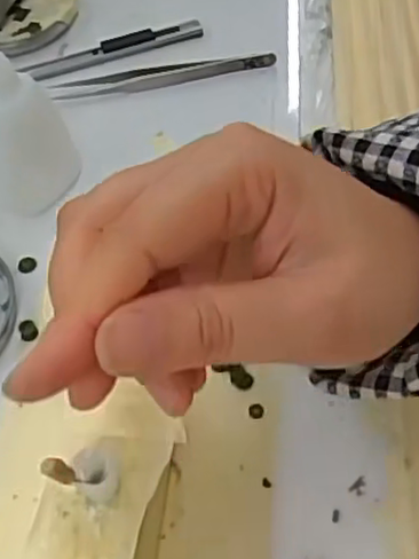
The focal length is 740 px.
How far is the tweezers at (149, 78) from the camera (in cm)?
41.8
